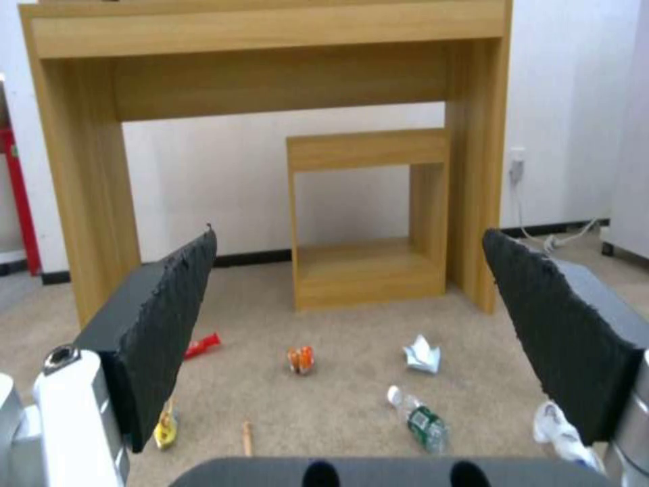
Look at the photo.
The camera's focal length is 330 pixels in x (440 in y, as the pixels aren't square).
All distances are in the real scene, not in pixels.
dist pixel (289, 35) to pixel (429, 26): 41.6 centimeters.
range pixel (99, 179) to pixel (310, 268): 78.1 centimeters.
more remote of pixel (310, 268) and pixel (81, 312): Pixel (310, 268).
